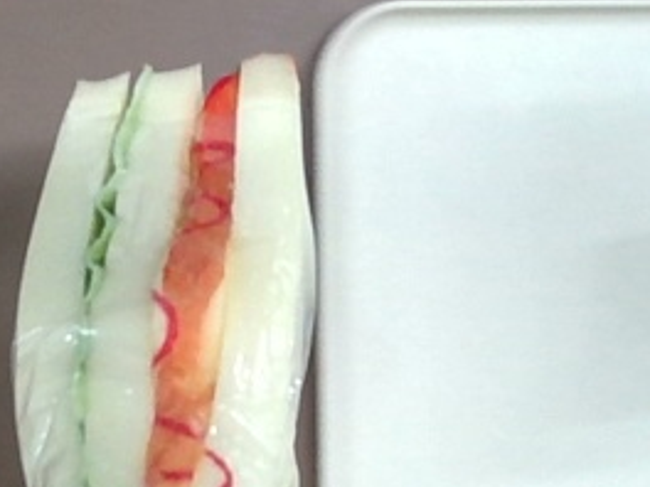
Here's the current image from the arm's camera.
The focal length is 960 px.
Input: The spot at pixel (402, 87) and the sandwich at (171, 340): which of them is farther from the lens?
Output: the spot at pixel (402, 87)
Input: So which is further, the spot at pixel (400, 210) or the spot at pixel (193, 141)?
Output: the spot at pixel (400, 210)
Input: Any idea how far the spot at pixel (80, 313) is from the sandwich at (171, 340), in metres?
Output: 0.016 meters
Input: From where the camera stands, is the spot at pixel (16, 18) or the spot at pixel (146, 348) closer?
Output: the spot at pixel (146, 348)
Input: How far away does the spot at pixel (180, 480) sit from the point where this was shot, in metres?
Output: 0.132 meters
